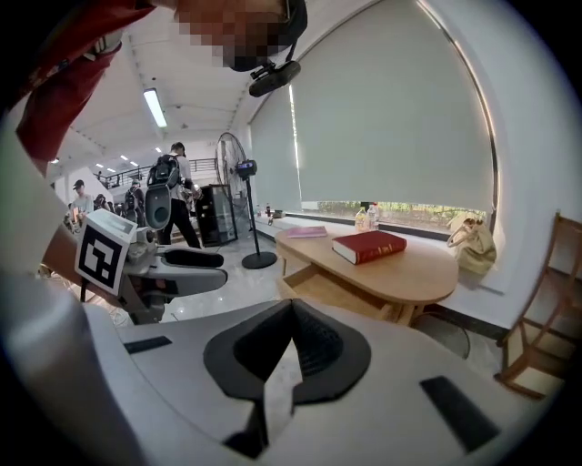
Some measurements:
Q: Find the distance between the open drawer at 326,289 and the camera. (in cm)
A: 48.4
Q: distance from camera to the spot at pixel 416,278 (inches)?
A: 12.0
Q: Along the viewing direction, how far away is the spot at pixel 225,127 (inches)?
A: 118.1
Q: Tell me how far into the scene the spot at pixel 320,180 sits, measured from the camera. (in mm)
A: 1391
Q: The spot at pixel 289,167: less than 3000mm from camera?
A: Yes
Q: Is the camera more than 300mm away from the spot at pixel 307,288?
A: Yes
